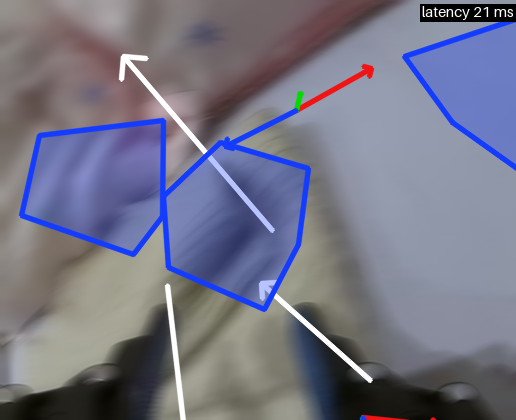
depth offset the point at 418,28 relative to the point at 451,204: 2.4 inches
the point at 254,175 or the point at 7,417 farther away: the point at 254,175
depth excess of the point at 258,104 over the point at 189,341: 4.6 inches
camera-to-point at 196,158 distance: 12.5 inches
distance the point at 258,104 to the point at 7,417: 11.5 inches
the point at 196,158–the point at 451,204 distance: 9.5 inches
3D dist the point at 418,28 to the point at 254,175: 7.1 inches
